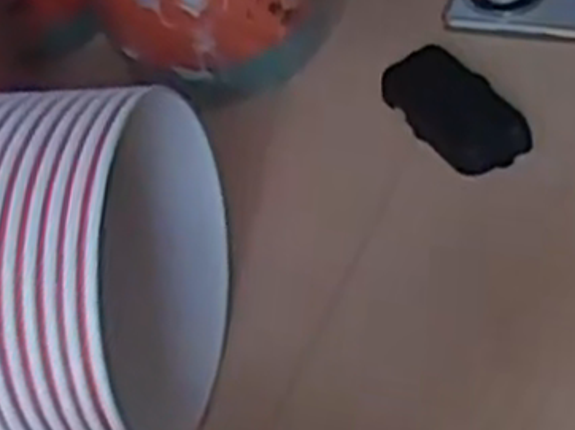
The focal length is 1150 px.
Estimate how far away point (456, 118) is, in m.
0.69
